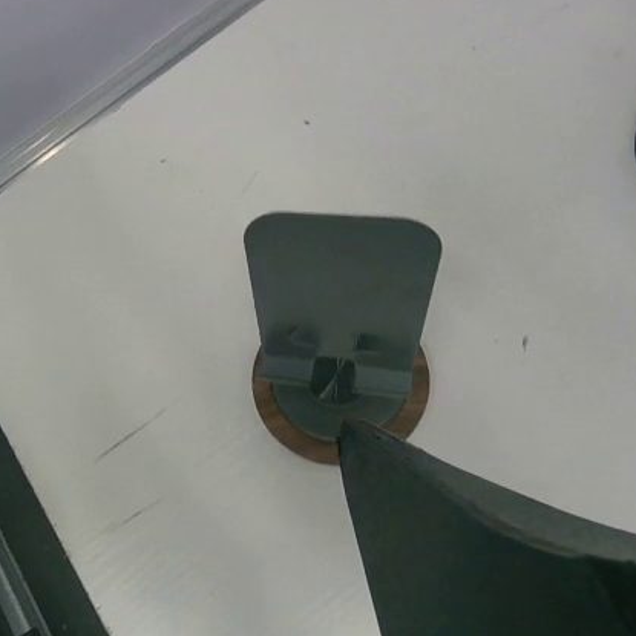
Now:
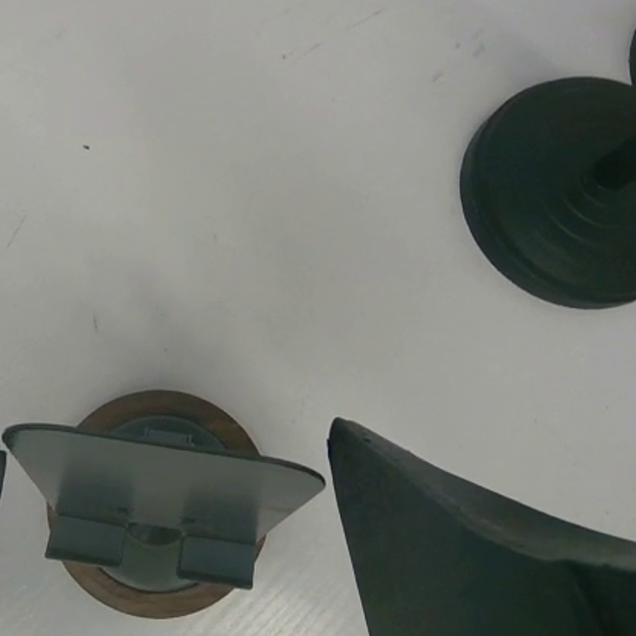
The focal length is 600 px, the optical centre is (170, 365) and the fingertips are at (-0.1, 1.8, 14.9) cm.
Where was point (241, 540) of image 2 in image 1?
[401, 368]
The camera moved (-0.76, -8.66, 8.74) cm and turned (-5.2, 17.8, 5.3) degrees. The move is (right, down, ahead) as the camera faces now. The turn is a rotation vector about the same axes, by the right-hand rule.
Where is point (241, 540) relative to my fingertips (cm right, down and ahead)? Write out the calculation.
In image 1: (401, 368)
Lens distortion: small
With the camera's turn undone = (401, 368) rotated by (5.2, -17.8, -5.3) degrees = (202, 303)
Disparity in y = 303 - 540 = -237 px
Pixels from centre = 303 - 365 = -62 px
Depth = (focal length × move down - pixels from centre × move ahead) / disparity = (600 × (-8.66) - (-62) × 8.74) / (-237) = (-5196 - (-541.88)) / (-237) = -4654.12 / (-237) = 19.6 cm
Right of the camera = (x - centre x) × depth / focal length = (241 - 170) × 19.6 / 600 = 2.3 cm
Down from the camera = (y - centre y) × depth / focal length = (540 - 365) × 19.6 / 600 = 5.7 cm
From the fingertips = (right, down, depth) - fingertips = (2.3, 5.7, 19.6) - (-0.1, 1.8, 14.9) = (2.4, 3.9, 4.7) cm
Between the fingers? no
